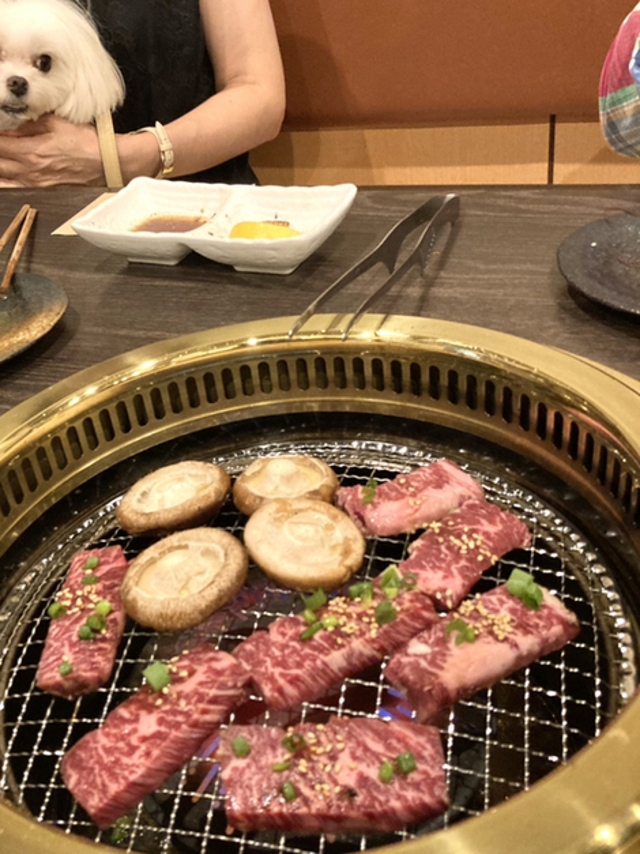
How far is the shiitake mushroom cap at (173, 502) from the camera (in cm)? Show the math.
Endpoints: (116, 513), (230, 482)
Physical span ≈ 5.6 cm
Apparent span = sqrt((230 - 116)^2 + (513 - 482)^2) = 118 px
Focal length ≈ 990 px
Depth = focal length * physical span / apparent span = 990 * 5.6 / 118 = 47.0 cm
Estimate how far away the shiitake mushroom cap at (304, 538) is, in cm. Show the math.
Endpoints: (244, 544), (365, 544)
Physical span ≈ 5.4 cm
Apparent span = 365 - 244 = 121 px
Depth = focal length * physical span / apparent span = 990 * 5.4 / 121 = 44.2 cm
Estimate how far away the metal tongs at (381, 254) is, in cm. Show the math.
Endpoints: (290, 337), (447, 194)
Physical span ≈ 12.3 cm
Apparent span = sqrt((447 - 290)^2 + (337 - 194)^2) = 212 px
Depth = focal length * physical span / apparent span = 990 * 12.3 / 212 = 57.4 cm
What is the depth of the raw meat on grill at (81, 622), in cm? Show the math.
Endpoints: (101, 547), (72, 698)
Physical span ≈ 6.6 cm
Apparent span = sqrt((101 - 72)^2 + (698 - 547)^2) = 154 px
Depth = focal length * physical span / apparent span = 990 * 6.6 / 154 = 42.4 cm
